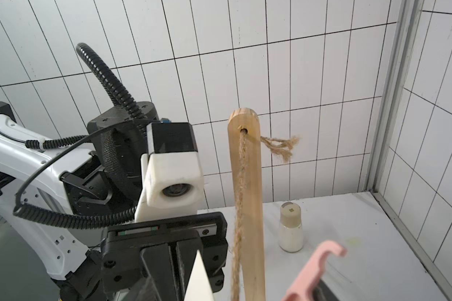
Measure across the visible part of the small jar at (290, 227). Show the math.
True span: about 12.5 cm
Opposite edges: (290, 202), (290, 252)
Apparent span = 252 - 202 = 50 px
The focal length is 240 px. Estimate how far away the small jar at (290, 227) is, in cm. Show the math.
Depth = focal length * true span / apparent span = 240 * 12.5 / 50 = 60.0 cm
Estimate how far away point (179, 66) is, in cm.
59.9
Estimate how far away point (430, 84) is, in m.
0.53
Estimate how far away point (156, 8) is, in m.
0.54
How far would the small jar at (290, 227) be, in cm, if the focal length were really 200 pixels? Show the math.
Depth = focal length * true span / apparent span = 200 * 12.5 / 50 = 50.0 cm
